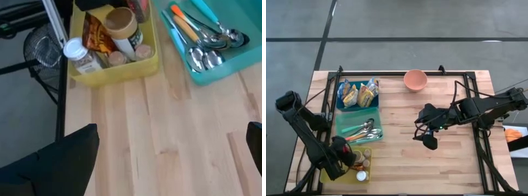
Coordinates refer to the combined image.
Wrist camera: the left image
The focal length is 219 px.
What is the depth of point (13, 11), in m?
0.64
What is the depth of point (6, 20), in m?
0.64
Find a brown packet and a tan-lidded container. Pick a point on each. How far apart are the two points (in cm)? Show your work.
Brown packet: pixel (98, 39), depth ≈ 42.6 cm
Tan-lidded container: pixel (120, 23), depth ≈ 38.8 cm
Difference in the image plane ≈ 5.2 cm
Depth difference = 42.6 - 38.8 = 3.8 cm
Straight-line distance = sqrt(difference in the image plane^2 + depth difference^2) = sqrt(5.2^2 + 3.8^2) = 6.4 cm
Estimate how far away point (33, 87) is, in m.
1.66
